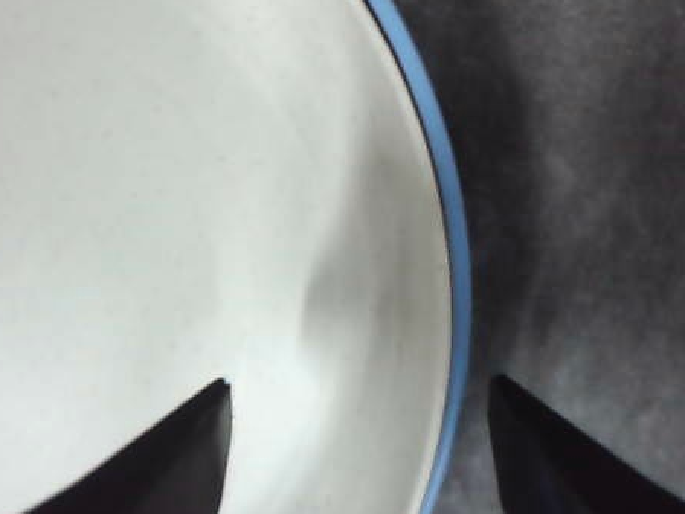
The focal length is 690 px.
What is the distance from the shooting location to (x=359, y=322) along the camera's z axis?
14.7 centimetres

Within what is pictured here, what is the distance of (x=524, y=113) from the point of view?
13.6cm

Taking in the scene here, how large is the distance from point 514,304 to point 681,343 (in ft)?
0.104

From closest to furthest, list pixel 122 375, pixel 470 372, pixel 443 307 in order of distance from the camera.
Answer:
pixel 443 307 → pixel 470 372 → pixel 122 375

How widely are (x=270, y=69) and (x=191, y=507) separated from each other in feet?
0.286

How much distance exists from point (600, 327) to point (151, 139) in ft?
0.346

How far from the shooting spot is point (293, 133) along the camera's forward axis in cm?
14.6

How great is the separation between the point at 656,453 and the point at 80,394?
0.427 ft

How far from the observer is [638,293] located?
0.134m

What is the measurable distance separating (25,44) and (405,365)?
4.53 inches

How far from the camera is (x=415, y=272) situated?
0.425ft

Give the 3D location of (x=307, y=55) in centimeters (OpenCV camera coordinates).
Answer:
(-0.7, -4.0, 13.6)

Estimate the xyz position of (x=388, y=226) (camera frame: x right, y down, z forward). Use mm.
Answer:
(9, -6, 135)

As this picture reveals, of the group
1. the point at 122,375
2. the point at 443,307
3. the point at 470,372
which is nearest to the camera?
the point at 443,307

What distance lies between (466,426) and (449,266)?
0.148ft

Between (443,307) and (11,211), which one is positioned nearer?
(443,307)

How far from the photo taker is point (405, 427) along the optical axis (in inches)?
5.13

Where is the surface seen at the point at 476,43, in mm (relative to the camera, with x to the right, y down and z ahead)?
(27, -43, 137)

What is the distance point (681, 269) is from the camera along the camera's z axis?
13.1cm

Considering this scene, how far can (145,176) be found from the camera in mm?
159

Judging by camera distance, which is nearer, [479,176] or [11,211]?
[479,176]

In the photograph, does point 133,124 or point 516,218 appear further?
point 133,124

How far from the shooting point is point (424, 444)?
124 millimetres
